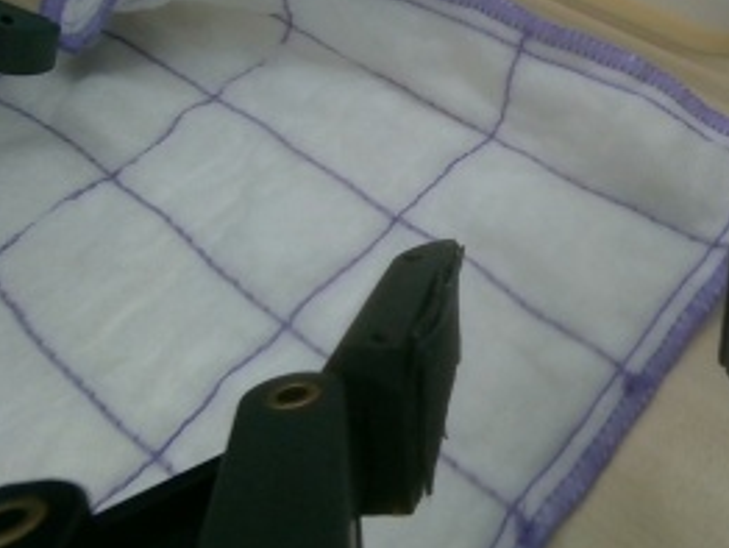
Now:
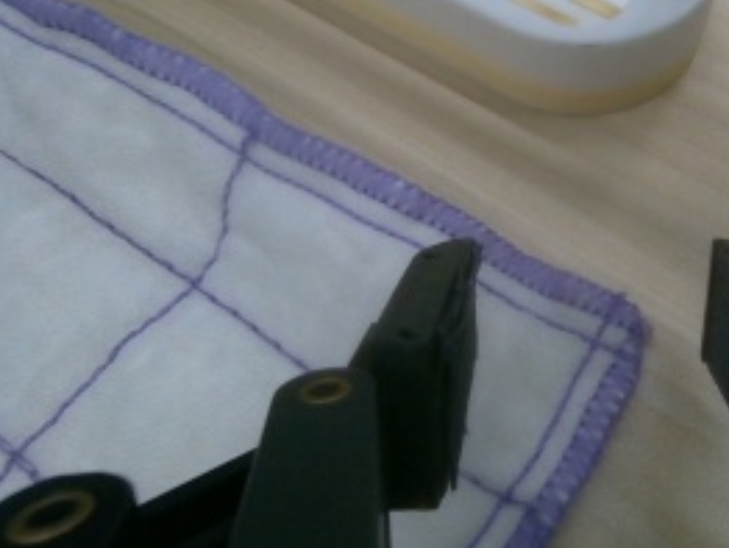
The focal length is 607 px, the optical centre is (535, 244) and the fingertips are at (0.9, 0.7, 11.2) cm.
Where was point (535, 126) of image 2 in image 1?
[701, 61]
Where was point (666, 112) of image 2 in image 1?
out of view
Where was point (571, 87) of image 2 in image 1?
out of view
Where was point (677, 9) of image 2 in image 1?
out of view
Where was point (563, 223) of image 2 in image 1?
out of view
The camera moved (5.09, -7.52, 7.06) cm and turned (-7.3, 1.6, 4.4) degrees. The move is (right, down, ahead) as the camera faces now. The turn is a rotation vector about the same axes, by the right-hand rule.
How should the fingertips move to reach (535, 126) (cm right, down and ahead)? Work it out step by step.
Match in image 1: (701, 61)
Lens distortion: small
With the camera's turn undone = (701, 61) rotated by (7.3, -1.6, -4.4) degrees = (673, -38)
Parallax in y = -38 − 126 = -164 px
Pixels from centre = -38 − 244 = -282 px
Depth = (focal length × move down − pixels from centre × move ahead) ÷ parallax = (607 × (-7.52) − (-282) × 7.06) ÷ (-164) = (-4564.64 − (-1990.92)) ÷ (-164) = -2573.72 ÷ (-164) = 15.7 cm
Right of the camera = (x − centre x) × depth ÷ focal length = (535 − 535) × 15.7 ÷ 607 = 0.0 cm
Down from the camera = (y − centre y) × depth ÷ focal length = (126 − 244) × 15.7 ÷ 607 = -3.1 cm
Offset = (right, down, depth) − fingertips = (0.0, -3.1, 15.7) − (0.9, 0.7, 11.2) = (-0.9, -3.8, 4.5) cm
Between the fingers? no
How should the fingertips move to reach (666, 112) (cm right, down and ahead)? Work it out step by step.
Match in image 1: out of view, so can't triangulate
Depth ≈ 15.1 cm
Right of the camera = (x − centre x) × depth ÷ focal length = (666 − 535) × 15.1 ÷ 607 = 3.3 cm
Down from the camera = (y − centre y) × depth ÷ focal length = (112 − 244) × 15.1 ÷ 607 = -3.3 cm
Offset = (right, down, depth) − fingertips = (3.3, -3.3, 15.1) − (0.9, 0.7, 11.2) = (2.4, -4.0, 3.9) cm
Between the fingers? no
